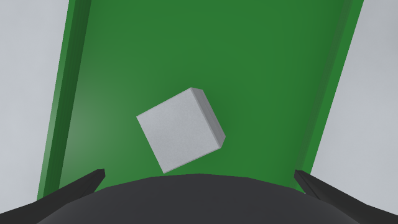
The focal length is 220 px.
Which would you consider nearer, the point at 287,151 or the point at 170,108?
the point at 170,108

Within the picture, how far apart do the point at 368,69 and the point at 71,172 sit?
0.819 feet

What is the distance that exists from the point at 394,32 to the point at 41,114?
28.6cm

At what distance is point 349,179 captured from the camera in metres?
0.153

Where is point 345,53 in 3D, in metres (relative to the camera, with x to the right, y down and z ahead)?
(0.089, -0.035, 0.131)

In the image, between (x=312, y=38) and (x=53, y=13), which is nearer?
(x=312, y=38)

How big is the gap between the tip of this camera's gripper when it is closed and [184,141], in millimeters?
28

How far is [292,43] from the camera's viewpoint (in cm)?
15.2

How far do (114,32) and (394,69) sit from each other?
0.674 ft

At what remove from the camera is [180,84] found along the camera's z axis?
169mm

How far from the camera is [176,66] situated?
0.169 m

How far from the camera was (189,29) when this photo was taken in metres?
0.165

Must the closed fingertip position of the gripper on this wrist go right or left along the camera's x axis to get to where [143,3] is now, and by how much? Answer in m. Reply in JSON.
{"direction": "left", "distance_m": 0.044}

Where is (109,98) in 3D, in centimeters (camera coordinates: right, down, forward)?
(-7.5, -1.1, 18.2)

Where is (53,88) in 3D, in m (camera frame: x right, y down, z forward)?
(-0.133, -0.022, 0.196)

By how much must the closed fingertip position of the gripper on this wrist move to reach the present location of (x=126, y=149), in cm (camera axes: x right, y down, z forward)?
(-6.1, 0.2, 7.5)

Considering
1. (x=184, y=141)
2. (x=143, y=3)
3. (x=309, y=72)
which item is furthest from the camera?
(x=143, y=3)

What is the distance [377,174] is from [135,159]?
18.0cm

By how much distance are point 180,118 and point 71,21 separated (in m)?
0.120

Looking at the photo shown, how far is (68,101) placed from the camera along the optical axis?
0.602 ft

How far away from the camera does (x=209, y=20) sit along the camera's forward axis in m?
0.162

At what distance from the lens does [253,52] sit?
0.515ft

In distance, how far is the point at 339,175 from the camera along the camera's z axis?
0.154 meters

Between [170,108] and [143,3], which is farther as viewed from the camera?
[143,3]

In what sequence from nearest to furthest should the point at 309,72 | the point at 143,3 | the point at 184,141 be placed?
the point at 184,141
the point at 309,72
the point at 143,3

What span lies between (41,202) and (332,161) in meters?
0.171
